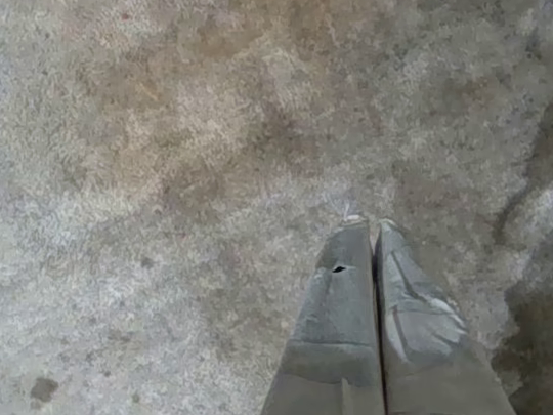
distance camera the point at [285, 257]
488 mm
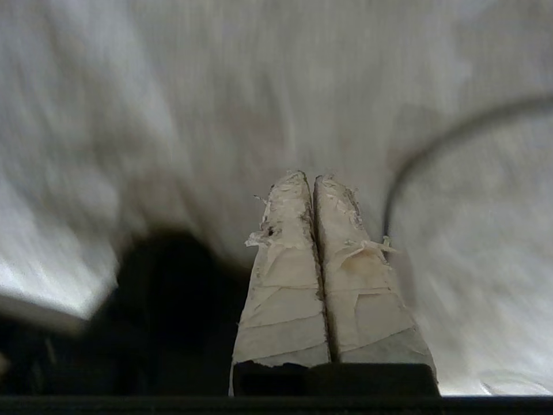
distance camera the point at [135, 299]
406 mm
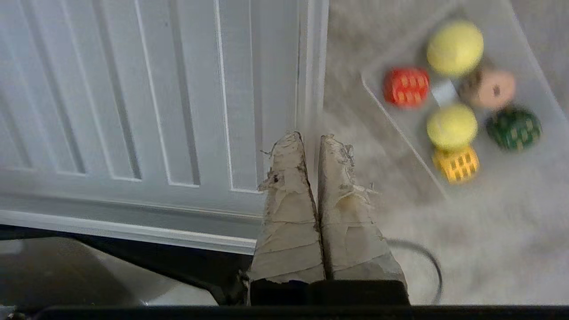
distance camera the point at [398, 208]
512 mm
